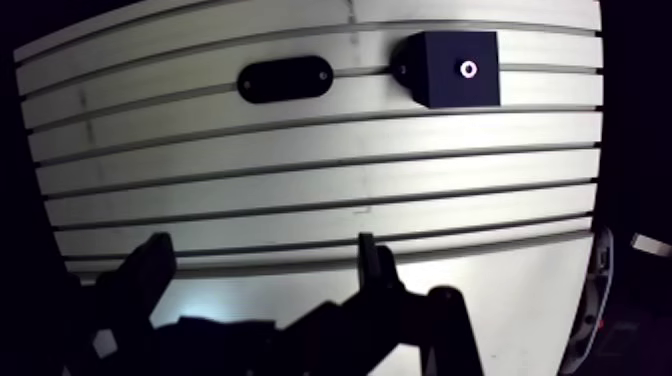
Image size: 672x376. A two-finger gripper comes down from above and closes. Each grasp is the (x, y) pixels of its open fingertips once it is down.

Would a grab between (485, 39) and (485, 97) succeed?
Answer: No

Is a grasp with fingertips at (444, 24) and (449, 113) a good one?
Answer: Yes

